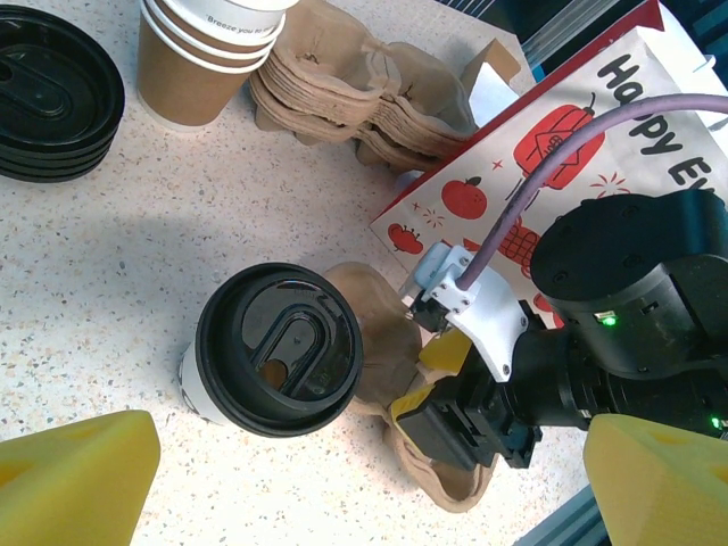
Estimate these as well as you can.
**Question:** Before I do anything, I need to know how wide the black lid at column 279, row 336 is.
1: 8.2 centimetres
2: 3.8 centimetres
**Answer:** 1

**Question:** How far back from the lens is the cup at column 185, row 90?
1: 30.7 centimetres
2: 9.1 centimetres
3: 16.7 centimetres
4: 5.0 centimetres
**Answer:** 1

**Question:** Checking: how far is the bag at column 661, row 154 from my camera right now?
1: 12.9 centimetres
2: 26.3 centimetres
3: 6.3 centimetres
**Answer:** 2

**Question:** please estimate depth for the black lid at column 279, row 336
1: 8.5 centimetres
2: 21.3 centimetres
3: 13.4 centimetres
4: 33.6 centimetres
**Answer:** 2

